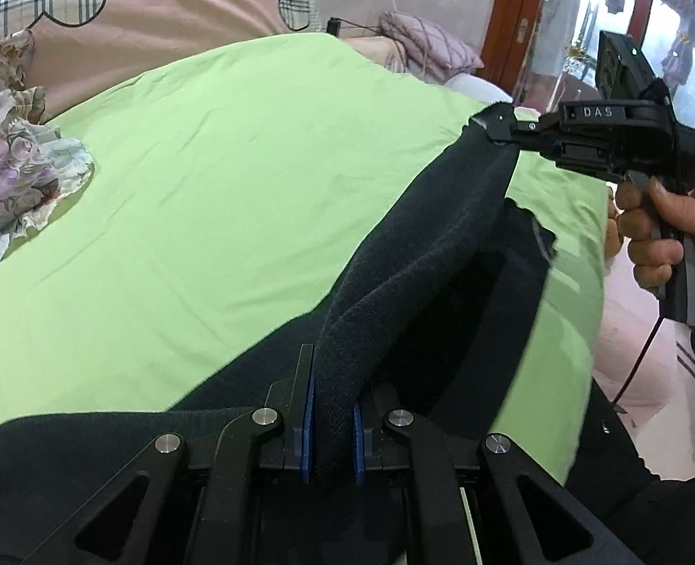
- Quick sanity check: the surface at (539, 239) more than 40 cm out from the camera?
- No.
- Could you work out the distance between the surface at (304, 128) and the surface at (155, 349)?
- Approx. 30.6 cm.
- Depth order question: does the surface at (155, 349) come after the surface at (152, 273) going away from the camera?
- No.
- Straight-line distance, the surface at (360, 436) to the surface at (539, 239)?
- Approx. 29.0 cm.
- Which is closest to the camera between the surface at (176, 186) and the surface at (360, 436)?
- The surface at (360, 436).
